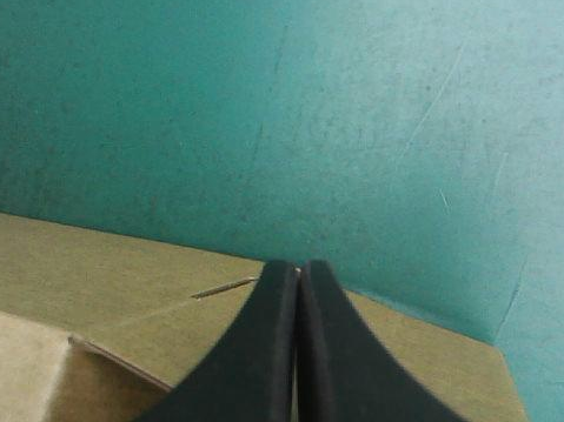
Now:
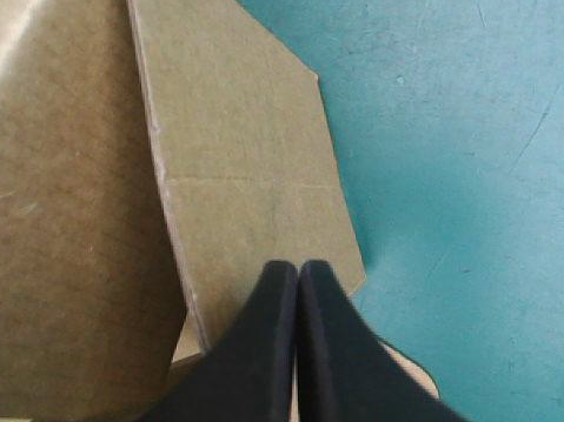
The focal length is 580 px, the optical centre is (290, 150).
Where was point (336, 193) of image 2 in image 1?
hidden
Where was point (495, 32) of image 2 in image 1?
[458, 214]
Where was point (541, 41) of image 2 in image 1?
[502, 221]
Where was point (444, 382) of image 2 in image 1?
out of view
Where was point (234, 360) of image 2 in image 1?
on the gripper
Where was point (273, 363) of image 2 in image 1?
on the gripper
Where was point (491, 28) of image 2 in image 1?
[454, 210]
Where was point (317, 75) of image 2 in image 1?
hidden
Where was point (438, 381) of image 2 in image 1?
out of view
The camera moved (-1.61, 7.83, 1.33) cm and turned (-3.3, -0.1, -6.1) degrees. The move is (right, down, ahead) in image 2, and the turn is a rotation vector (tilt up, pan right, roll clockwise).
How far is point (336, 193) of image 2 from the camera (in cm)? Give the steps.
Match in image 1: hidden, so can't triangulate
Depth by eye ≈ 27.0 cm
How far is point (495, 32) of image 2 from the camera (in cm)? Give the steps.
Match in image 1: (458, 214)
Lens distortion: small
Without the rotation = (458, 214) rotated by (3.3, 0.1, 6.1) degrees = (452, 198)
Shift in y = 198 − 32 = 166 px
Pixels from centre = 198 − 150 = 48 px
Depth = (focal length × move down − pixels from centre × move ahead) ÷ shift = (580 × 7.83 − 48 × 1.33) ÷ 166 = (4541.4 − 63.84) ÷ 166 = 4477.56 ÷ 166 = 27.0 cm
